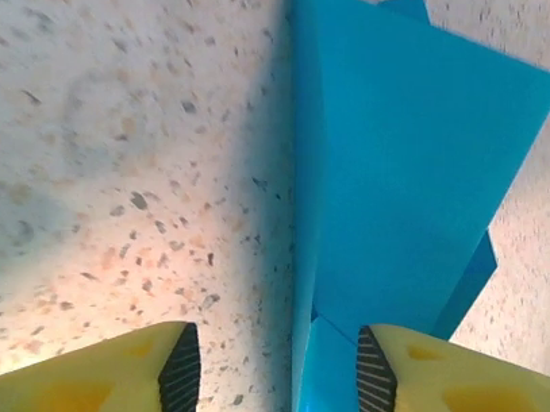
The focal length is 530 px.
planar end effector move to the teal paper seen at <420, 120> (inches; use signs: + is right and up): [+1.5, +0.6]
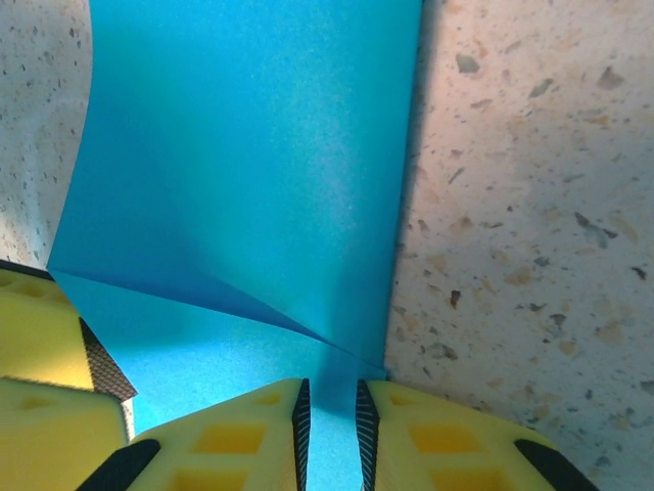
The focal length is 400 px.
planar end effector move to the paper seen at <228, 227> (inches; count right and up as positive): [-1.1, +1.3]
